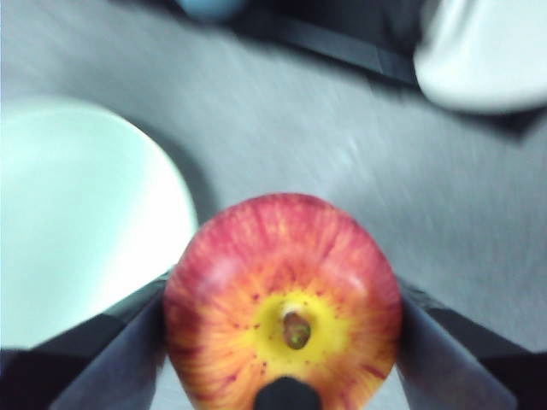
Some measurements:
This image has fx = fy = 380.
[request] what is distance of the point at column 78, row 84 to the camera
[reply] 11.4in
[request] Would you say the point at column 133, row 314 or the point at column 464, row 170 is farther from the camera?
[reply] the point at column 464, row 170
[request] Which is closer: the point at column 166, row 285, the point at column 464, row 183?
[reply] the point at column 166, row 285
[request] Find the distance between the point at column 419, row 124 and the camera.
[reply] 10.1in
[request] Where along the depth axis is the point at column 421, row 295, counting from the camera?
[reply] 4.4in
